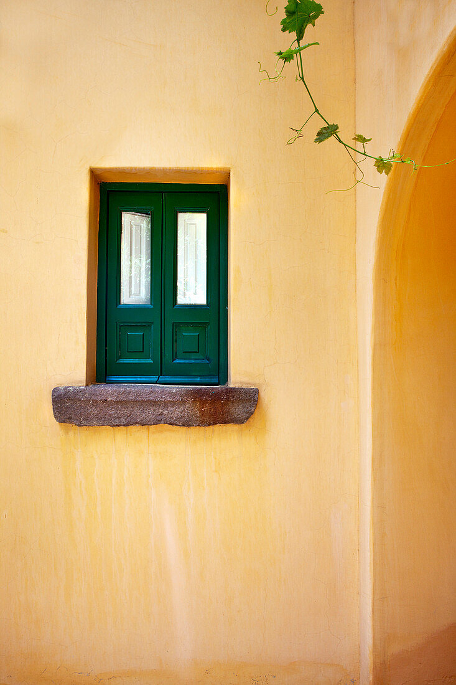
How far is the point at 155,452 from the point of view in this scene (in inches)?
81.8

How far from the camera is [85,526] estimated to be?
2.06m

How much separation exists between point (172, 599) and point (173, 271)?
1573mm

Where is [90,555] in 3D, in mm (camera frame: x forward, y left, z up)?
(2055, 641, -990)

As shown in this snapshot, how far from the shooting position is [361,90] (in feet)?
6.70

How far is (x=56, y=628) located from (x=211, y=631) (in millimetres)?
715

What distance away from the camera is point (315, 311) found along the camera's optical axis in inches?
83.4

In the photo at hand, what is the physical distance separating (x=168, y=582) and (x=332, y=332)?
140cm

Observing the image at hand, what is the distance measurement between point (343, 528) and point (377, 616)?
14.6 inches

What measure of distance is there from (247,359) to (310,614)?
1.22 metres

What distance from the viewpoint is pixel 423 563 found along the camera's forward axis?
1.95 meters

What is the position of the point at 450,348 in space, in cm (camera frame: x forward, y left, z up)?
(201, -102, -3)

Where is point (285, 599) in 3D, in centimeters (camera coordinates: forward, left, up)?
(205, -27, -119)

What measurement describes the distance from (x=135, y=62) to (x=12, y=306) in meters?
1.31

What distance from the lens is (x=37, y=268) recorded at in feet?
6.89

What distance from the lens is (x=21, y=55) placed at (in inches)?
82.9

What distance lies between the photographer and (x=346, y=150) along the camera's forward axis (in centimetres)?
210

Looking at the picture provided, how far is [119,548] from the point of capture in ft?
6.75
